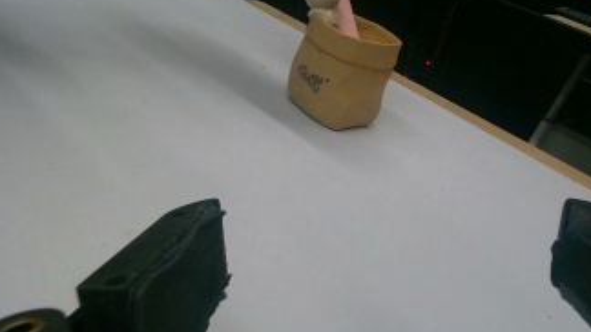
- the cup measured width: 76mm
- viewer distance to the cup: 300mm
